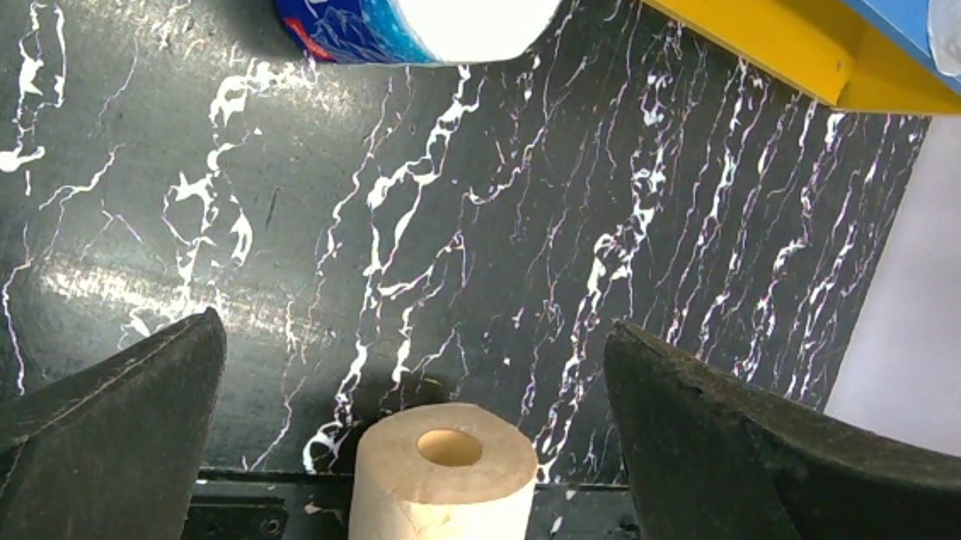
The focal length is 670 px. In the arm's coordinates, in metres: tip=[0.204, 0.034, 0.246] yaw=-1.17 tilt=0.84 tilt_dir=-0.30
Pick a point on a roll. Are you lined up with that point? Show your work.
Roll: at (447, 471)
Where the gripper would land, going straight down: (146, 182)
Error right in the image ≈ 0.133 m
Error up in the image ≈ -0.173 m
Image right, in the arm's axes = (cos(yaw), sin(yaw)) = (cos(-1.17), sin(-1.17)) = (0.390, -0.921)
Image up, in the arm's axes = (-sin(yaw), cos(yaw)) = (0.921, 0.390)
Move = error right × image right + error up × image up = 0.133 × (0.390, -0.921) + (-0.173) × (0.921, 0.390) = (-0.107, -0.190) m
New position = tip + move = (0.204, 0.034) + (-0.107, -0.190) = (0.097, -0.156) m
Length of the move = √((-0.107)² + (-0.190)²) = 0.218 m
Lined up (within 0.02 m)? 0.218 ≥ 0.02, so no
